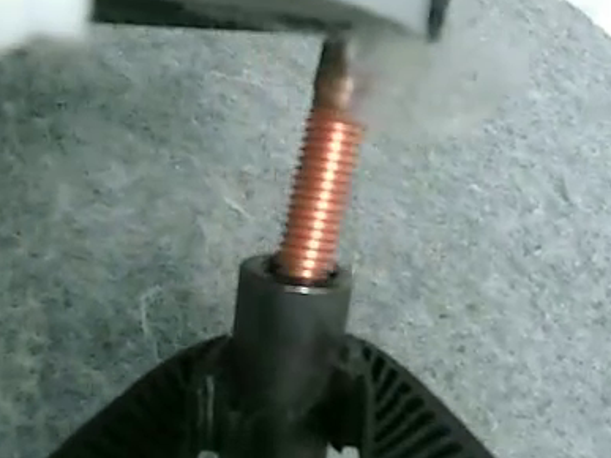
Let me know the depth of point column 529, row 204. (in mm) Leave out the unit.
309

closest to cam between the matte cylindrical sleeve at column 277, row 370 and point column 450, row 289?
matte cylindrical sleeve at column 277, row 370

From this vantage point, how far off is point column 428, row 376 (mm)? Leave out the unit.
232

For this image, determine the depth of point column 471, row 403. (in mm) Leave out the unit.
231

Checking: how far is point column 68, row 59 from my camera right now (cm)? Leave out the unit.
26.4

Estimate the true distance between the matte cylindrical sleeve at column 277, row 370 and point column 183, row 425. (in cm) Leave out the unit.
1.7

